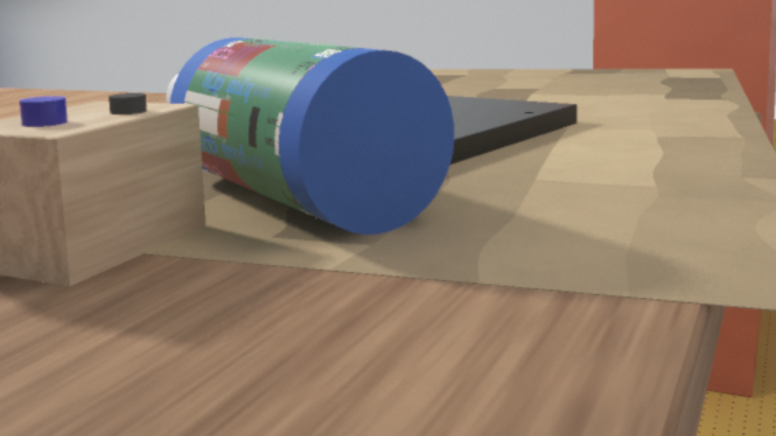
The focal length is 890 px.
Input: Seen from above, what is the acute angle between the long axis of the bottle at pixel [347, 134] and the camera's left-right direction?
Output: 56 deg.
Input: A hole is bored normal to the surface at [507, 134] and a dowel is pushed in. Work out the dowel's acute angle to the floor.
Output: 0 deg.
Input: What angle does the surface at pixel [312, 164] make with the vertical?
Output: 0 deg.
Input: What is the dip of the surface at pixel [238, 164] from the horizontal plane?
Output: 67 deg.
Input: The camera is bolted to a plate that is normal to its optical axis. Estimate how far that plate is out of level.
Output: 75 deg.
